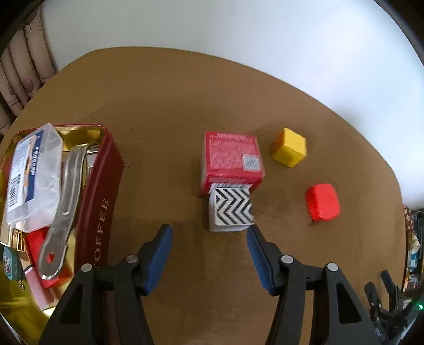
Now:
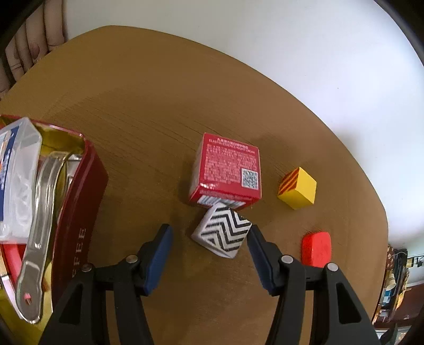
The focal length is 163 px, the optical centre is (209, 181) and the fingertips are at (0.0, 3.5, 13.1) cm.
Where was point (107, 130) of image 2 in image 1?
[118, 130]
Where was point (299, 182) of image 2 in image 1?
[287, 138]
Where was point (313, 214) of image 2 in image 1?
[311, 169]
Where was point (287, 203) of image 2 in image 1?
[282, 162]
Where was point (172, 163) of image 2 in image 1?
[179, 147]
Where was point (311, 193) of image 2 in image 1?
[301, 146]
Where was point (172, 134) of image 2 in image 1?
[175, 125]
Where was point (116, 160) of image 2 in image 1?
[128, 150]
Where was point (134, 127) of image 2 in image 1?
[141, 124]
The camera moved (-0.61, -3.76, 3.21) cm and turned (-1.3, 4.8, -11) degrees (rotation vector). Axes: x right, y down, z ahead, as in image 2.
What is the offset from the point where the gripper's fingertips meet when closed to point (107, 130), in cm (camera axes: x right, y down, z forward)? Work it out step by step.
Same point in image 1: (118, 130)
Lens distortion: too large to triangulate
Depth ≈ 14.2 cm
Right of the camera ≈ -10.9 cm
Down from the camera ≈ -5.4 cm
From the fingertips = (right, down, depth) - fingertips = (-10.9, -5.4, 14.2) - (0.0, 3.5, 13.1) = (-10.9, -8.9, 1.1) cm
If I closed now, would that point be between the fingertips? no
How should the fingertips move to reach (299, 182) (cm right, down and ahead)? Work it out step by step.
Same point in image 1: (287, 138)
Lens distortion: too large to triangulate
Depth ≈ 15.5 cm
Right of the camera ≈ 9.7 cm
Down from the camera ≈ 0.1 cm
From the fingertips = (right, down, depth) - fingertips = (9.7, 0.1, 15.5) - (0.0, 3.5, 13.1) = (9.7, -3.4, 2.4) cm
If I closed now, would that point be between the fingertips? no
